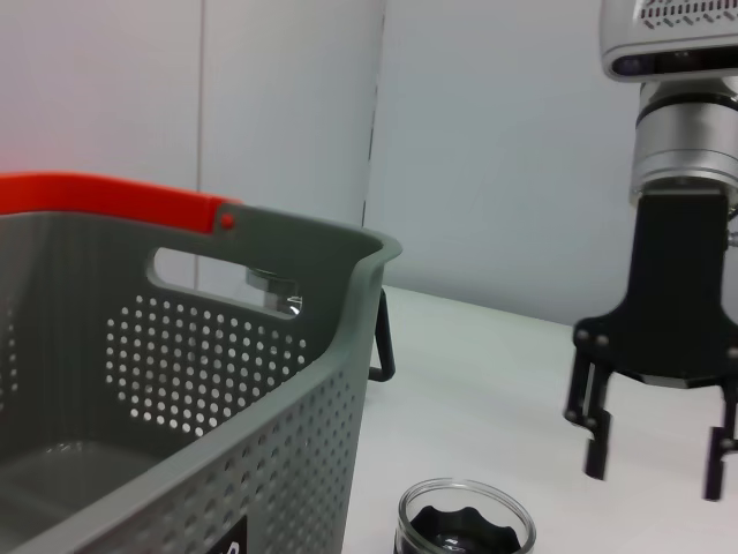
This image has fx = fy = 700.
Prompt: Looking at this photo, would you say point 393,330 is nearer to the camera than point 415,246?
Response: Yes

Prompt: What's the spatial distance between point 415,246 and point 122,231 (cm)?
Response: 56.8 cm

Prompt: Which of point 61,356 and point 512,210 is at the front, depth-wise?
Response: Point 61,356

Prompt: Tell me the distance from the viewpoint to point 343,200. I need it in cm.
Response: 91.9 cm

